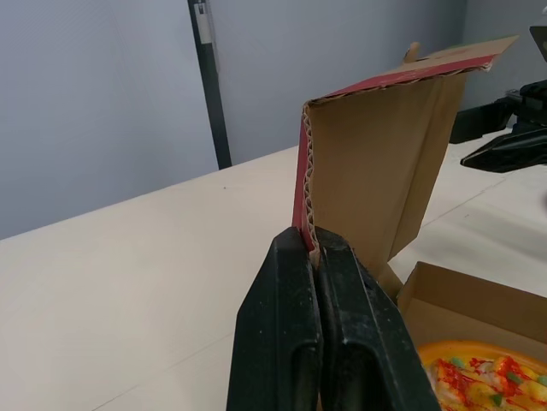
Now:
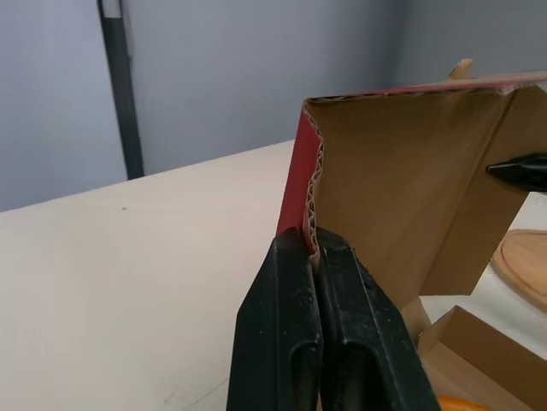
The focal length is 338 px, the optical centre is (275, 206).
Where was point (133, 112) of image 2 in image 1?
[222, 117]
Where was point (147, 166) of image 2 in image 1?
[233, 160]
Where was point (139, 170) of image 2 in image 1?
[228, 163]
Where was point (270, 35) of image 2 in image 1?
[333, 36]
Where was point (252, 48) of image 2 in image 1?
[317, 50]
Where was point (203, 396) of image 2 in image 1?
hidden
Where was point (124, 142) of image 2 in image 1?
[215, 143]
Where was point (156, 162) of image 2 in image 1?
[241, 158]
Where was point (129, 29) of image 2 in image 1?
[216, 49]
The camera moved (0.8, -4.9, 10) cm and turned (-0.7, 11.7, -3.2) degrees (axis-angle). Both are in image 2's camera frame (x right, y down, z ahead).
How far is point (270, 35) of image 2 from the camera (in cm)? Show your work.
Same point in image 1: (333, 36)
Lens distortion: small
Without the rotation = (333, 36) rotated by (0.7, -11.7, 3.2) degrees = (273, 35)
Disparity in x = 273 − 270 = 3 px, too small to triangulate
Estimated depth ≈ 80.3 cm
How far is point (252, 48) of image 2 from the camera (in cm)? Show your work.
Same point in image 1: (317, 50)
Lens distortion: small
Without the rotation = (317, 50) rotated by (0.7, -11.7, 3.2) degrees = (257, 47)
Disparity in x = 257 − 252 = 5 px, too small to triangulate
Estimated depth ≈ 79.8 cm
